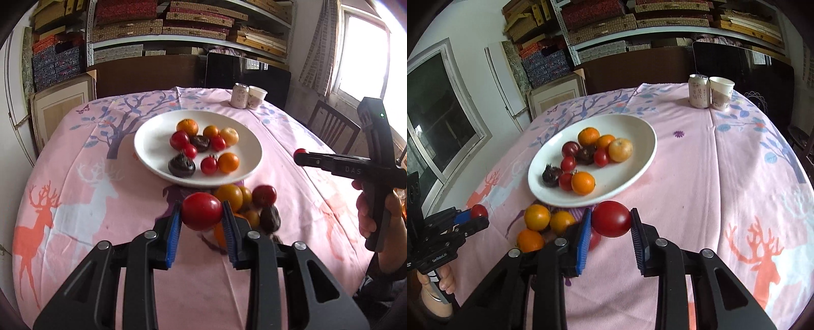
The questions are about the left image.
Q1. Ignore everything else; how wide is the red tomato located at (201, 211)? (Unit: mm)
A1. Around 29 mm, I'd say.

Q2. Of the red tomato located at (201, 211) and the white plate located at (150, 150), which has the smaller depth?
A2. It's the red tomato.

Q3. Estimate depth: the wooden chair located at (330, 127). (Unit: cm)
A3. It's about 72.0 cm away.

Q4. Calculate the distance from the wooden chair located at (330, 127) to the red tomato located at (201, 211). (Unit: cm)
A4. Looks like 107.0 cm.

